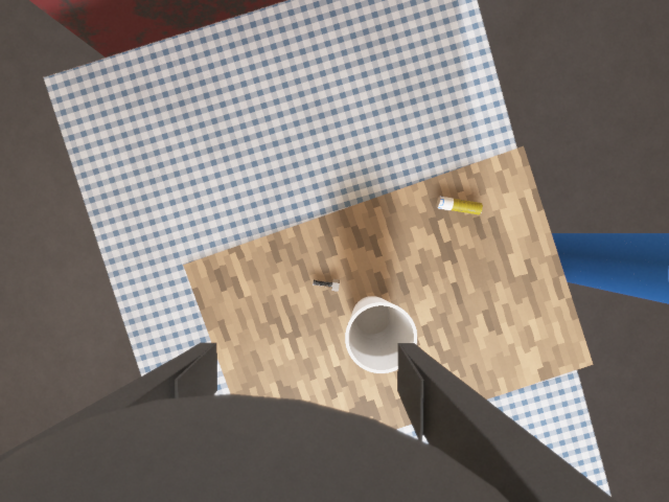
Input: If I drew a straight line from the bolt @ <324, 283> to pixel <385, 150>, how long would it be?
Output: 176 mm
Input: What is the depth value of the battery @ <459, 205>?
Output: 416 mm
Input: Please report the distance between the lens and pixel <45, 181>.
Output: 1286 mm
